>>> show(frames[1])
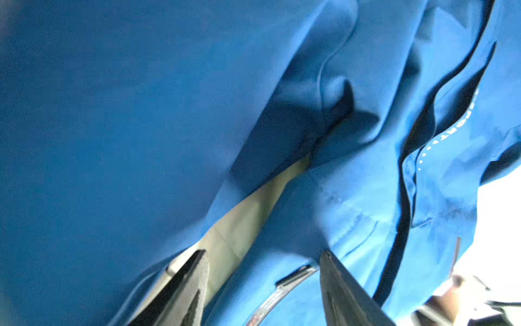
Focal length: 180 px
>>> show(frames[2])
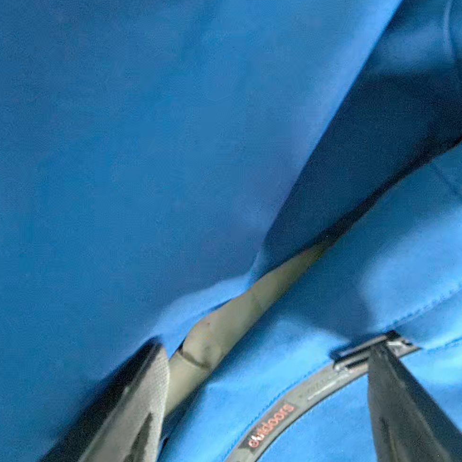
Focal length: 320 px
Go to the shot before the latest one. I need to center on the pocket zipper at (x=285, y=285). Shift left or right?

Right.

